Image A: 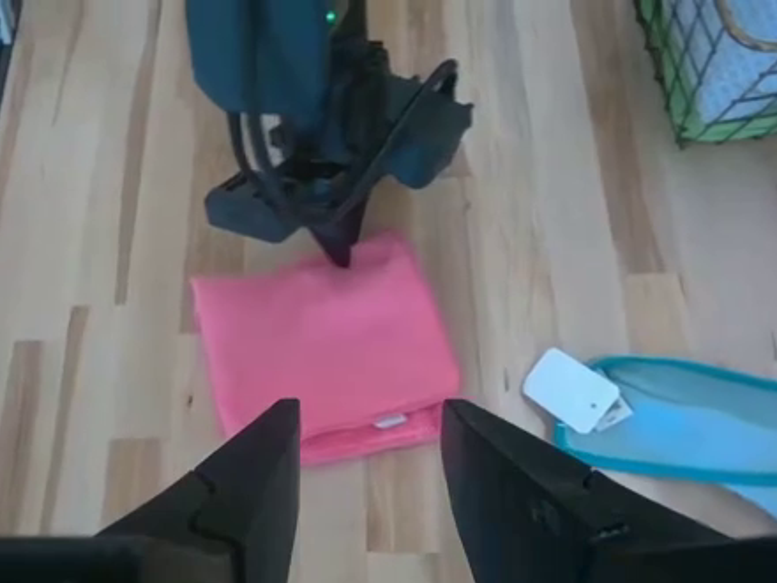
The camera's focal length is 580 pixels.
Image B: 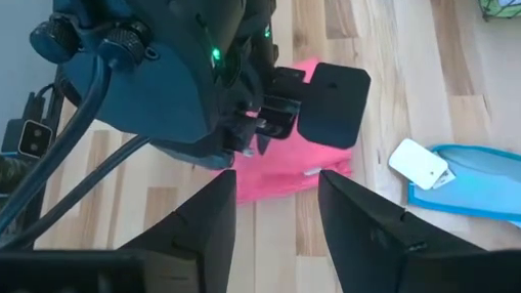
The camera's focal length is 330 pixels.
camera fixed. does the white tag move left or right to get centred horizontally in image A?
Left.
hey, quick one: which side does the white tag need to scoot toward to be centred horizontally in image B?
Left.
